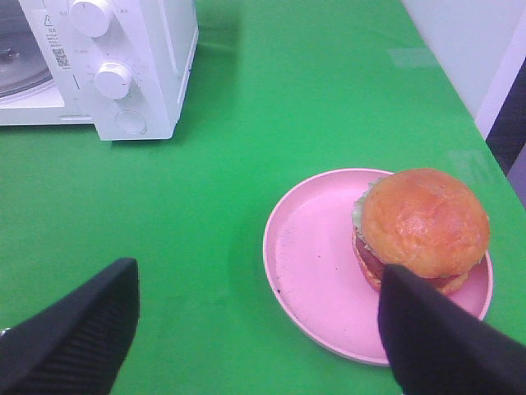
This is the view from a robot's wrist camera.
The Euclidean distance from the gripper fingertips to the burger is 0.223 m.
The off-center distance of the pink plate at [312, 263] from the gripper centerline is 0.052 m to the right.
